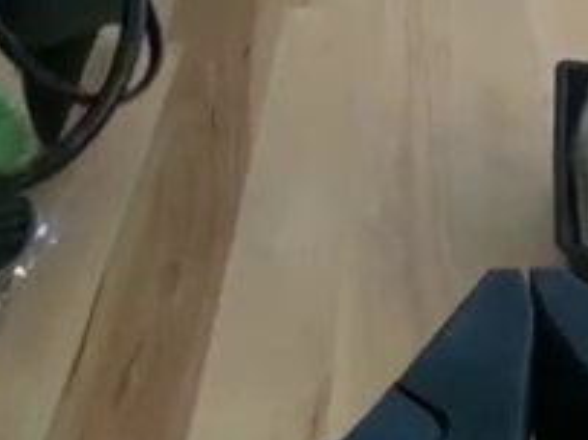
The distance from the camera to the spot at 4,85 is 448 millimetres.
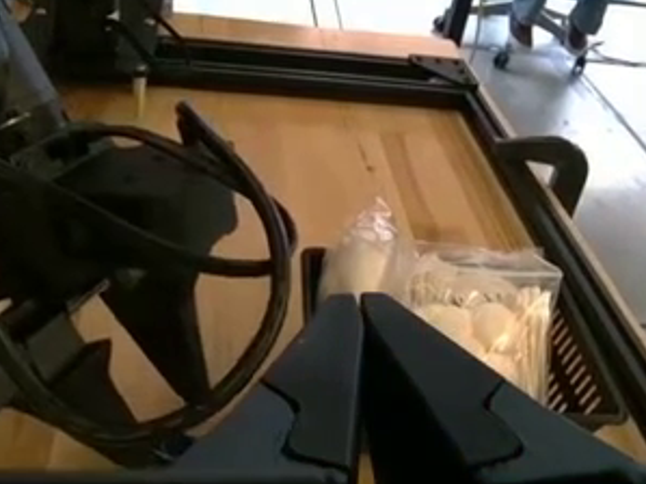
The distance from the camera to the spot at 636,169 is 2494 millimetres.
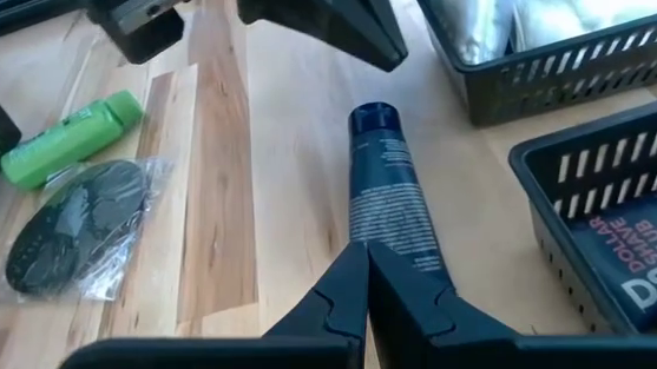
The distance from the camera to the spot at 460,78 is 180 millimetres.
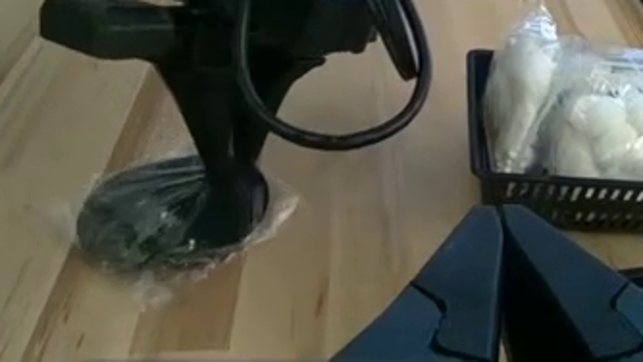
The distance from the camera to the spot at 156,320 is 322 millimetres.
